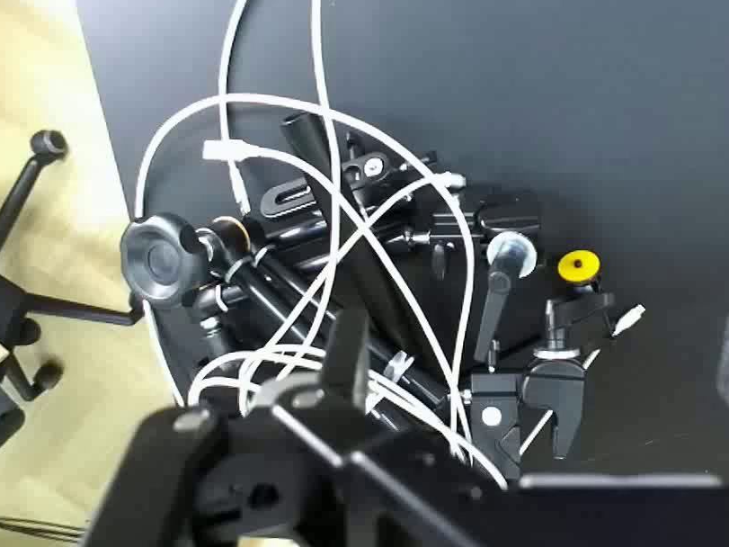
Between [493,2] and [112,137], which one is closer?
[493,2]

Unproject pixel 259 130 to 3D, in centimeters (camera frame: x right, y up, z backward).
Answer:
(-8.9, 12.2, -57.0)

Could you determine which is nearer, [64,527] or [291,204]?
[291,204]

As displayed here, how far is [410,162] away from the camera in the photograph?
0.48m

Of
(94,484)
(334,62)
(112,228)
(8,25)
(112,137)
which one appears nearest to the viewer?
(334,62)

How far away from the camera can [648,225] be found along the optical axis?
0.54m

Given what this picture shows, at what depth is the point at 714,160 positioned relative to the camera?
1.668 feet

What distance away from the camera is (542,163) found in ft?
1.76

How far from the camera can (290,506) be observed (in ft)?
0.39

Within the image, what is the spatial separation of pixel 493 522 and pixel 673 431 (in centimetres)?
63.7

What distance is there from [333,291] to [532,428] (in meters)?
0.19

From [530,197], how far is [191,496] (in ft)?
1.43

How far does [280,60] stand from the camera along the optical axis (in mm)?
542

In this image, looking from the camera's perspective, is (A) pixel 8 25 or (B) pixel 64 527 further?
(B) pixel 64 527

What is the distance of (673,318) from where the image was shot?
0.58m

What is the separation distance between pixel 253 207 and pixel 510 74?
0.827 ft

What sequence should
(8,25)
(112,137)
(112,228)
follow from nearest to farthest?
(112,137), (8,25), (112,228)

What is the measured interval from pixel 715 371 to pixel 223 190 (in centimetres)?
48.4

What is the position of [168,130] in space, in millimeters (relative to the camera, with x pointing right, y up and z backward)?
(-166, 123, -581)

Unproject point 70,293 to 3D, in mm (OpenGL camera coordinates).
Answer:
(-709, -48, -1680)

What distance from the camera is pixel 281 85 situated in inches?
21.68

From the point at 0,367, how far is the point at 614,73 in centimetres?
101.1

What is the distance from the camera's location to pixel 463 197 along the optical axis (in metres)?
0.53
